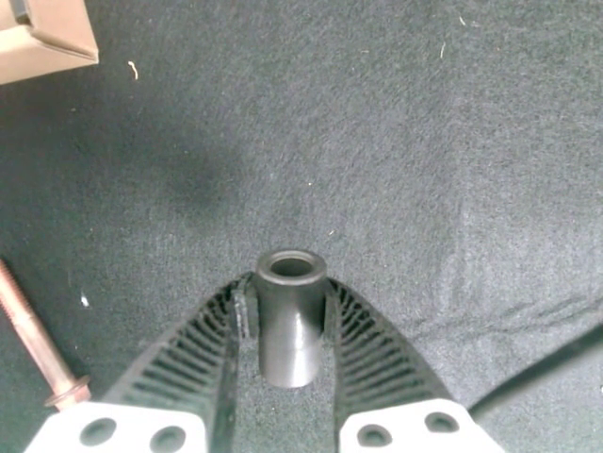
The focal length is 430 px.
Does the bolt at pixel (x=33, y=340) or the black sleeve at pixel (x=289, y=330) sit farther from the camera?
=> the bolt
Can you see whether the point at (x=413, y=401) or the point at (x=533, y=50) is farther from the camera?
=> the point at (x=533, y=50)
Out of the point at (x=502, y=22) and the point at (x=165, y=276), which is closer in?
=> the point at (x=502, y=22)
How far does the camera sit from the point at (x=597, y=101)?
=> 6.9 in
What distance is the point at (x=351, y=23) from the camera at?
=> 6.9 in
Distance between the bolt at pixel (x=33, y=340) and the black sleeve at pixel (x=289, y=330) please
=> 5.8 in
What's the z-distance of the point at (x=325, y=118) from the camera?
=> 7.2 in
